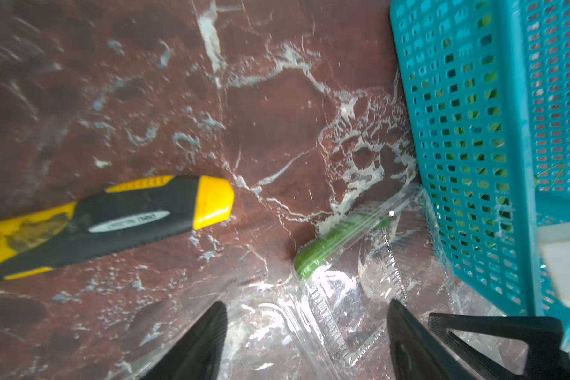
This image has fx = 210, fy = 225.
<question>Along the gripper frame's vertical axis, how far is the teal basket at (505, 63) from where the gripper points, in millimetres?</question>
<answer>93mm up</answer>
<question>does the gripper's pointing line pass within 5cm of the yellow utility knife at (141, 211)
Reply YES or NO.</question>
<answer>NO</answer>
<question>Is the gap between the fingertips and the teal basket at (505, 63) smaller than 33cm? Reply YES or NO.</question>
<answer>YES</answer>
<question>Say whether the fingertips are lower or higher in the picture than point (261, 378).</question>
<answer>Higher</answer>
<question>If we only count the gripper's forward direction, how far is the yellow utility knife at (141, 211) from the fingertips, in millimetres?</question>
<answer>Approximately 42mm</answer>
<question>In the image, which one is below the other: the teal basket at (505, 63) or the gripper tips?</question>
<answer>The gripper tips</answer>
